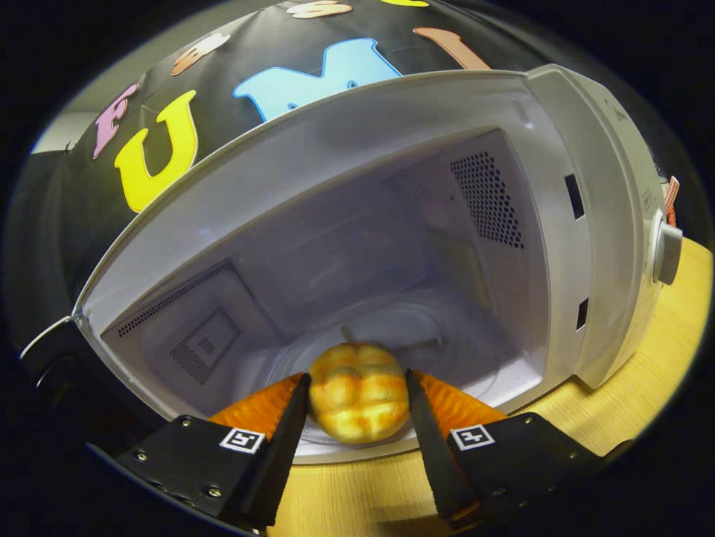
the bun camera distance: 11.8cm.
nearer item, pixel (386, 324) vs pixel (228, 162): Pixel (228, 162).
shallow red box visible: Nope.
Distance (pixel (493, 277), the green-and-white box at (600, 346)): No green-and-white box in this image.
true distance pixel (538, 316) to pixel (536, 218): 7.1cm.
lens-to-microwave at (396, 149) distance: 7.4cm.
